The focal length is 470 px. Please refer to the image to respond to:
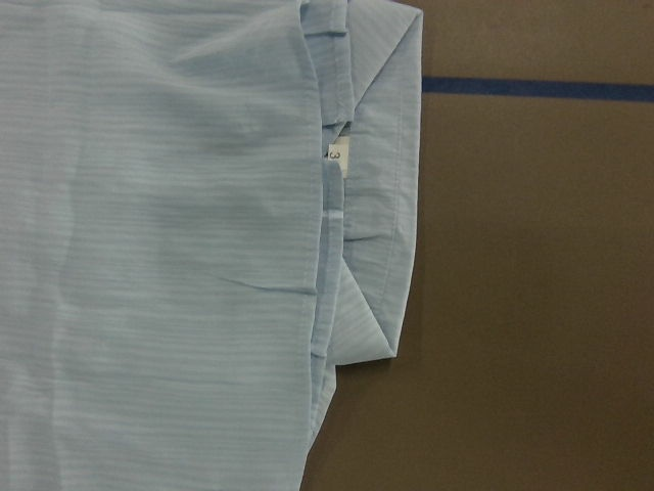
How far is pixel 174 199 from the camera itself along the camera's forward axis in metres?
0.28

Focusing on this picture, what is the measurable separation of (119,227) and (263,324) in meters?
0.11

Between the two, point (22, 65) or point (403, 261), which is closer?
point (403, 261)

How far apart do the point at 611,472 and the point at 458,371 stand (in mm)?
93

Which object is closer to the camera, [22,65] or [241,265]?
[241,265]

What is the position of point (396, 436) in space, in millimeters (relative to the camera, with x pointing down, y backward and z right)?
(106, -261, 38)

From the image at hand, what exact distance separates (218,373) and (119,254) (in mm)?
94

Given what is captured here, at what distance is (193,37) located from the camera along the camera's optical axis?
29.4 cm

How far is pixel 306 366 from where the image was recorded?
0.26 meters

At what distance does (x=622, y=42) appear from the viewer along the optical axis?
0.27 metres

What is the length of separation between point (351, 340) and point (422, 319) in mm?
42

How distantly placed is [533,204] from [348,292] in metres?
0.12

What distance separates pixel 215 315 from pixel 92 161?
0.402 ft

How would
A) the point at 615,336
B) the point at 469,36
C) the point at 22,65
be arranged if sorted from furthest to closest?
the point at 22,65 → the point at 469,36 → the point at 615,336

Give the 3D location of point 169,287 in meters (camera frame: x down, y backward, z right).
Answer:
(0.026, -0.280, -0.094)

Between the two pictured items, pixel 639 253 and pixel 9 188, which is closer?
pixel 639 253

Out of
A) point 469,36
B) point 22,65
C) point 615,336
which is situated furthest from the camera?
point 22,65

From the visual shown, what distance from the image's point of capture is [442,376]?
26.2cm

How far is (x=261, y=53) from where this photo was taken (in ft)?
0.94

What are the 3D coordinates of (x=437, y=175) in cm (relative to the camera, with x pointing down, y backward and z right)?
(-3.9, -27.1, 6.3)

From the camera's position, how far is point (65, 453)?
0.28 meters

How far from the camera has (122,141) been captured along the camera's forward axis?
0.29m

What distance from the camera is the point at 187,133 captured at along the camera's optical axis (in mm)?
288
